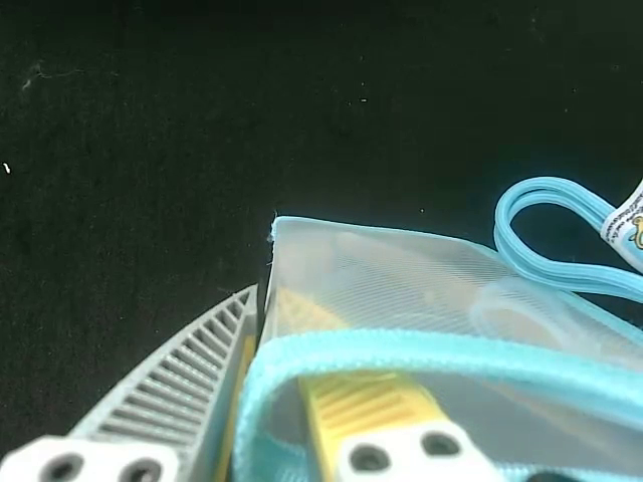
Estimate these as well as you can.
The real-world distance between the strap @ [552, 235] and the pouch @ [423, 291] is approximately 7.7 cm.
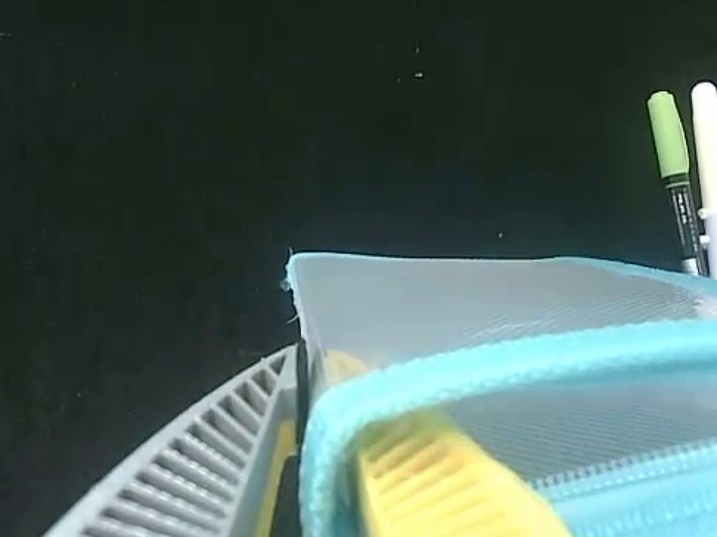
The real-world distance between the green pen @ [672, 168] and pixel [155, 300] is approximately 21.2 cm.
